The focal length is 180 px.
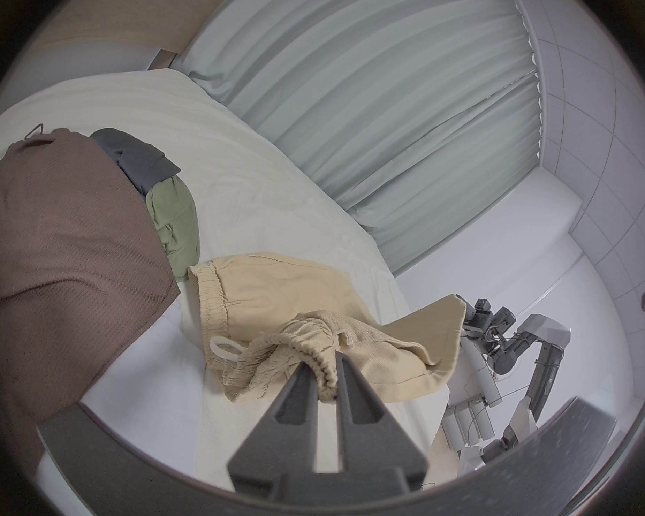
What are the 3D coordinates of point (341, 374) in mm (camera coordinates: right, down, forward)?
(8, 50, 69)

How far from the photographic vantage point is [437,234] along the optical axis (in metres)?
1.857

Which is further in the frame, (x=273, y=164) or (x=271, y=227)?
(x=273, y=164)

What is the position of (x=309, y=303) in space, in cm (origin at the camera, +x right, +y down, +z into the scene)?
(-2.4, 8.0, 31.3)

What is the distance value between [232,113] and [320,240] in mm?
837

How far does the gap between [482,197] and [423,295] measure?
4.371ft

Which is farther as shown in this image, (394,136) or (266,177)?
(394,136)

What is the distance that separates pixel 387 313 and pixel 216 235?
2.221 ft

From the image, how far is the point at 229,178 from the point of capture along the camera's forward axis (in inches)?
14.92

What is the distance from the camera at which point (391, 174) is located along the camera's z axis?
1.230 metres

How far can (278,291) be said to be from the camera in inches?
10.34

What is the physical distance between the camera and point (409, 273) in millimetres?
2150

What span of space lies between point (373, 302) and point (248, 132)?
935mm

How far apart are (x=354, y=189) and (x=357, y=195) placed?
60 mm

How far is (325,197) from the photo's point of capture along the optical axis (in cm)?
116.3

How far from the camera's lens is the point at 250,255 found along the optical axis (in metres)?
0.278

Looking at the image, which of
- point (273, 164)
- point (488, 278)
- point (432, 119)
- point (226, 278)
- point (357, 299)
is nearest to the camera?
point (226, 278)

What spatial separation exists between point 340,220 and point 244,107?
857 mm

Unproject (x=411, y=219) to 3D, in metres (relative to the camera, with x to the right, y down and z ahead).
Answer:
(0.872, -0.380, 1.646)

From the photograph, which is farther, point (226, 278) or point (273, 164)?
point (273, 164)

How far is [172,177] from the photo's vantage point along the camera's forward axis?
0.636 feet

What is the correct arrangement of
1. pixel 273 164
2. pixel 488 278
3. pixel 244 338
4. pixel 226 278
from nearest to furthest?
pixel 244 338, pixel 226 278, pixel 273 164, pixel 488 278

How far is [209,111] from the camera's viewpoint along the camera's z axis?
0.500 m
